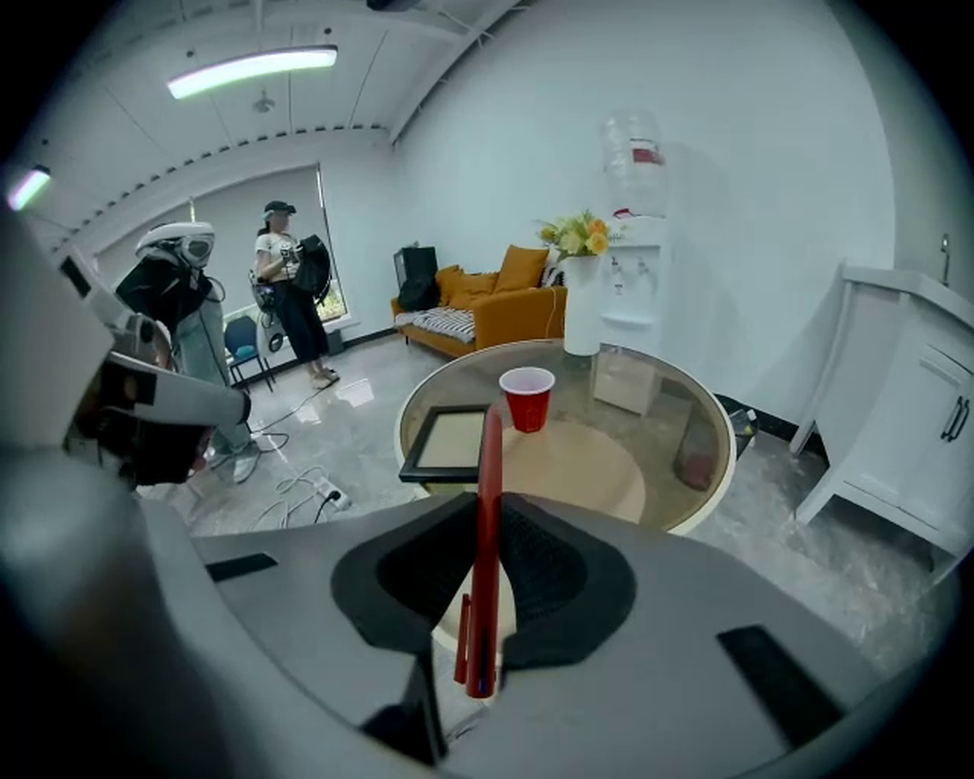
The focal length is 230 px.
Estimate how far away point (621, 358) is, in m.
0.532
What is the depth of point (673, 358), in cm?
98.5
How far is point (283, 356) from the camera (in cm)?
232.5
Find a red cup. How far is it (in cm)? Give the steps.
Location: (528, 382)
Edge pixels: (527, 367), (527, 431)
Apparent span = 431 - 367 = 64 px
Physical span ≈ 9.1 cm
Distance from the camera = focal length × physical span / apparent span = 230 × 9.1 / 64 = 32.7 cm
